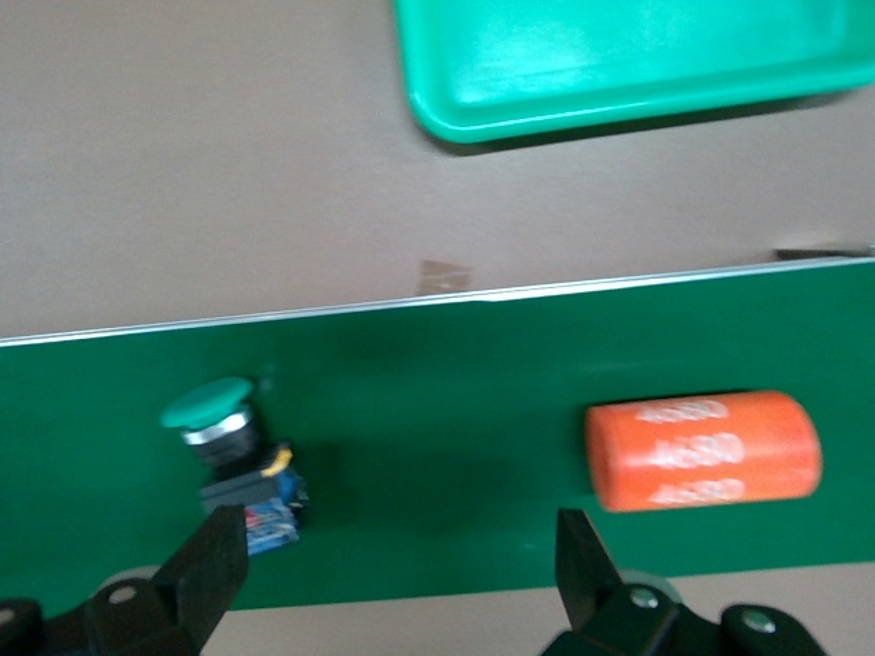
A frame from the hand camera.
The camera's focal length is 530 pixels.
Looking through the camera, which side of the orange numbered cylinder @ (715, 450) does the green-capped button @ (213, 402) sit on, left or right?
Left.
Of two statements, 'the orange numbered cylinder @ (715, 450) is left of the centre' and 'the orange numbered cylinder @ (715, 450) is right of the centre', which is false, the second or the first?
The first.
